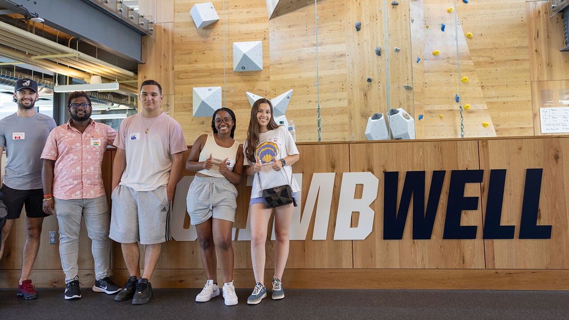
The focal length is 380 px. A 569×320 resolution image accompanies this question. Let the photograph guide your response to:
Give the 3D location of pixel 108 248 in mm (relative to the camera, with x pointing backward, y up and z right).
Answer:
(-2939, -680, -1354)

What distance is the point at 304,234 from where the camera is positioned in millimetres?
2955

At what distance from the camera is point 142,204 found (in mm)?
2672

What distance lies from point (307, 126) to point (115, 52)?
3.86 m

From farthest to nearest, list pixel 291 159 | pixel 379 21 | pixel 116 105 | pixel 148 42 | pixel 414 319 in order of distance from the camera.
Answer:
1. pixel 116 105
2. pixel 148 42
3. pixel 379 21
4. pixel 291 159
5. pixel 414 319

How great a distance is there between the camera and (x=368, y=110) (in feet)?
18.0

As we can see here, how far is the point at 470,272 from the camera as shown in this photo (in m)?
2.83

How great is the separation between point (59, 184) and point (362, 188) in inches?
88.3

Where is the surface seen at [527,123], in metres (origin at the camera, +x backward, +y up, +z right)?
(-6.66, 0.63, 4.25)

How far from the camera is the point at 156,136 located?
8.98ft

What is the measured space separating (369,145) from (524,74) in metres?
5.33

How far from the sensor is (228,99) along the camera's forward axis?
6.51m

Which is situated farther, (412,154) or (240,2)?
(240,2)

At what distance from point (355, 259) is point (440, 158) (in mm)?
1012

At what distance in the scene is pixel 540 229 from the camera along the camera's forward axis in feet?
9.18

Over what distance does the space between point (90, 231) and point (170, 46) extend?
16.6 ft

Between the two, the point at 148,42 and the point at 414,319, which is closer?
the point at 414,319

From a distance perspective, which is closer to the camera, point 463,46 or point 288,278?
point 288,278

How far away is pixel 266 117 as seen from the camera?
2.73 meters

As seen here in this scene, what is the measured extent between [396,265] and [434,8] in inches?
212

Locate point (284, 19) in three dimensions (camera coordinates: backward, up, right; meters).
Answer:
(-6.37, 2.34, 0.00)

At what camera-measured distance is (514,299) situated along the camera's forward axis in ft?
8.39

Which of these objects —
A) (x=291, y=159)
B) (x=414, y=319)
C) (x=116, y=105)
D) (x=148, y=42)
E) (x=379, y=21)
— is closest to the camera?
(x=414, y=319)
